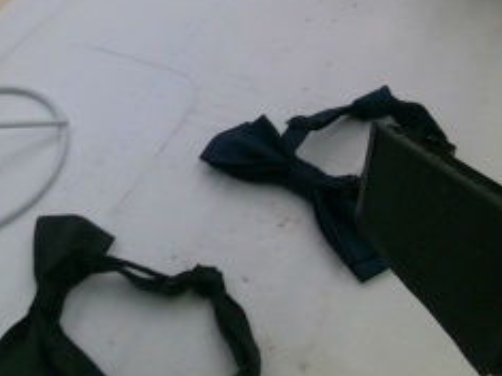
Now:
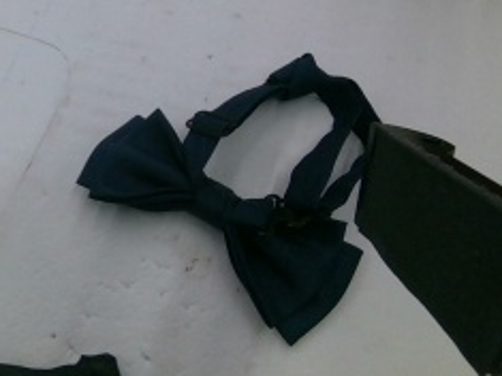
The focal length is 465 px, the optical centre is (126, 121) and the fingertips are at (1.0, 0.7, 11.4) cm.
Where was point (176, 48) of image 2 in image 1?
[278, 81]
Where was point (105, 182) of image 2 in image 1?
[221, 155]
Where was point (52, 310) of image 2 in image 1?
[174, 241]
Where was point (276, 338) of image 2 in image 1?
[351, 277]
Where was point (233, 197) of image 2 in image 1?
[319, 172]
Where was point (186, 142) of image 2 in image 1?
[284, 134]
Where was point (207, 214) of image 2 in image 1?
[298, 185]
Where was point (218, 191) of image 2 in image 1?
[308, 167]
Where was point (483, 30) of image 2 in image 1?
out of view
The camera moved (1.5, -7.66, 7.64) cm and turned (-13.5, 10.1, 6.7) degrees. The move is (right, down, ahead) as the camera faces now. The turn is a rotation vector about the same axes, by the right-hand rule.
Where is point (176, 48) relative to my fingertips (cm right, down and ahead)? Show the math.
Match in image 1: (278, 81)
Lens distortion: small
Corrected for the turn = (278, 81) rotated by (13.5, -10.1, -6.7) degrees = (185, -43)
Parallax in y = -43 − 48 = -91 px
Pixels from centre = -43 − 121 = -164 px
Depth = (focal length × move down − pixels from centre × move ahead) ÷ parallax = (465 × (-7.66) − (-164) × 7.64) ÷ (-91) = (-3561.9 − (-1252.96)) ÷ (-91) = -2308.94 ÷ (-91) = 25.4 cm
Right of the camera = (x − centre x) × depth ÷ focal length = (176 − 126) × 25.4 ÷ 465 = 2.7 cm
Down from the camera = (y − centre y) × depth ÷ focal length = (48 − 121) × 25.4 ÷ 465 = -4.0 cm
Offset = (right, down, depth) − fingertips = (2.7, -4.0, 25.4) − (1.0, 0.7, 11.4) = (1.7, -4.7, 14.0) cm
Between the fingers? no
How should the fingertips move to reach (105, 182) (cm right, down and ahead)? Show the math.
Match in image 1: (221, 155)
Lens distortion: small
Corrected for the turn = (221, 155) rotated by (13.5, -10.1, -6.7) degrees = (135, 39)
Parallax in y = 39 − 182 = -143 px
Pixels from centre = 39 − 121 = -82 px
Depth = (focal length × move down − pixels from centre × move ahead) ÷ parallax = (465 × (-7.66) − (-82) × 7.64) ÷ (-143) = (-3561.9 − (-626.48)) ÷ (-143) = -2935.42 ÷ (-143) = 20.5 cm
Right of the camera = (x − centre x) × depth ÷ focal length = (105 − 126) × 20.5 ÷ 465 = -0.9 cm
Down from the camera = (y − centre y) × depth ÷ focal length = (182 − 121) × 20.5 ÷ 465 = 2.7 cm
Offset = (right, down, depth) − fingertips = (-0.9, 2.7, 20.5) − (1.0, 0.7, 11.4) = (-1.9, 2.0, 9.1) cm
Between the fingers? no
